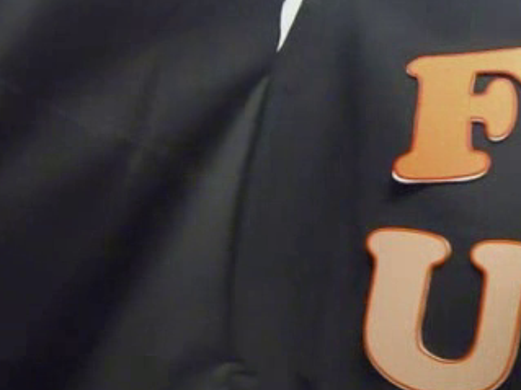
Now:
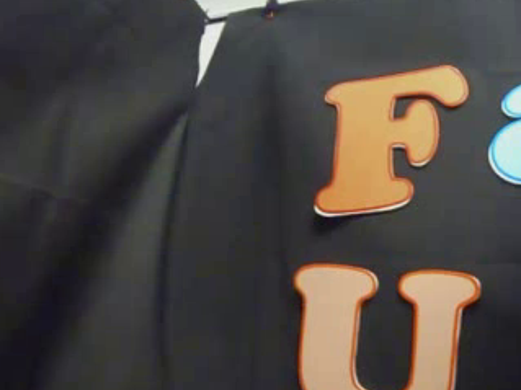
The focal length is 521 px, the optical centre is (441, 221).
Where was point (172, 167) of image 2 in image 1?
[252, 127]
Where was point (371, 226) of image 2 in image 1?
[446, 194]
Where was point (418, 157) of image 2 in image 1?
[496, 132]
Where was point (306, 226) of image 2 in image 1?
[381, 190]
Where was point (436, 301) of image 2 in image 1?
[506, 270]
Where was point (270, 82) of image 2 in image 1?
[350, 51]
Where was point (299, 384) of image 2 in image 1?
[363, 344]
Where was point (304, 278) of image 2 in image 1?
[377, 240]
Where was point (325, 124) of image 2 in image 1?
[406, 95]
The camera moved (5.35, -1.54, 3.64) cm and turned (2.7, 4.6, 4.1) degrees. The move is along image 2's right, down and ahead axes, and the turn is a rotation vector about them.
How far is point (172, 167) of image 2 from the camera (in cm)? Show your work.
Match in image 1: (252, 127)
Lens distortion: too large to triangulate
Estimated depth ≈ 85.8 cm
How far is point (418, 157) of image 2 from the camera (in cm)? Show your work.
Match in image 1: (496, 132)
Lens distortion: too large to triangulate
Estimated depth ≈ 90.5 cm
